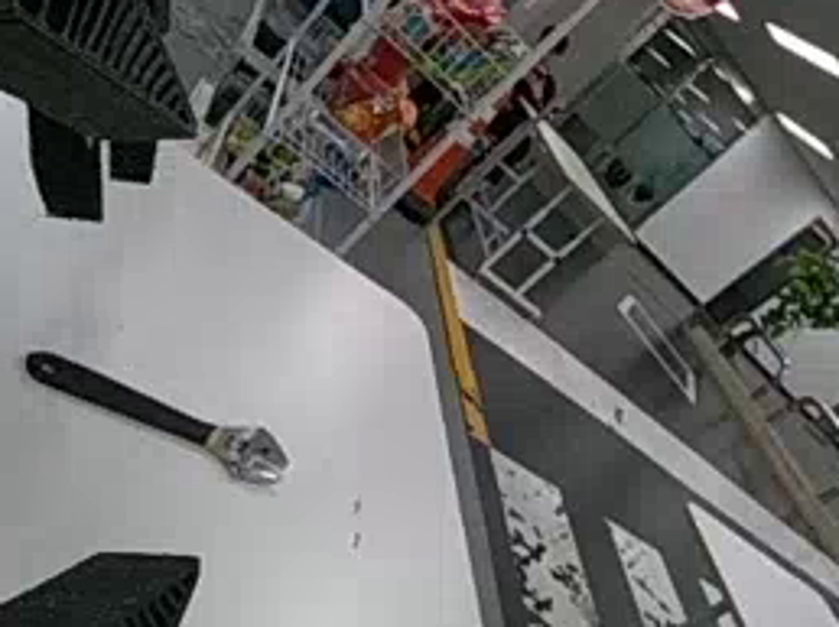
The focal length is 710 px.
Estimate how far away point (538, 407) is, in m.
3.180
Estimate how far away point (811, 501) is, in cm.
634.0
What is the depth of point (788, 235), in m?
6.759
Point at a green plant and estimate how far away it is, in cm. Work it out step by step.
Pixel: (811, 307)
Endpoints: (796, 255), (806, 326)
Size in pixels = sqrt((806 - 796)**2 + (326 - 255)**2) = 72 px
Actual size ~ 71.6 cm
Distance from the camera = focal length * actual size / size in pixels = 710 * 71.6 / 72 = 706.1 cm
